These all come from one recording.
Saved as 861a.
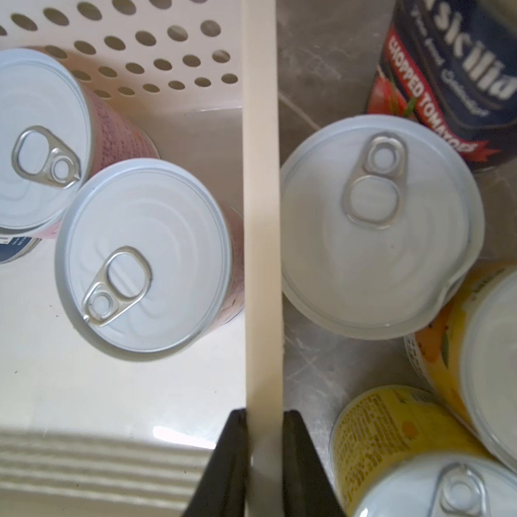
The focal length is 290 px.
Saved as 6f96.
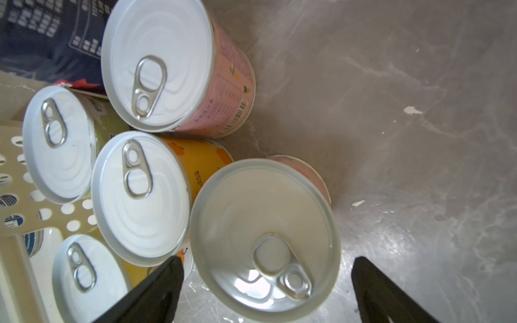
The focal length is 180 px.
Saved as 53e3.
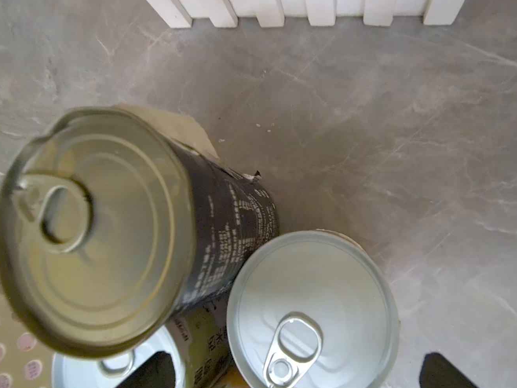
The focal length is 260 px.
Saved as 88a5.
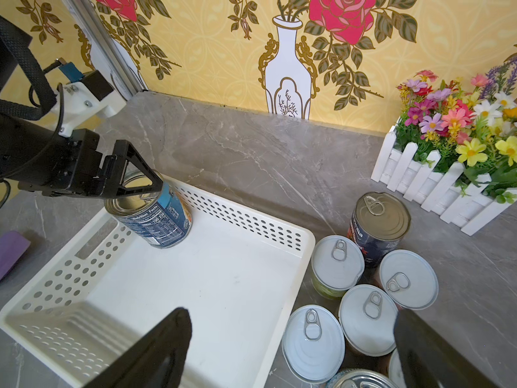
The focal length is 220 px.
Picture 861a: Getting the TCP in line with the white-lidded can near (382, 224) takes 4.2 centimeters to the right and 5.3 centimeters up.
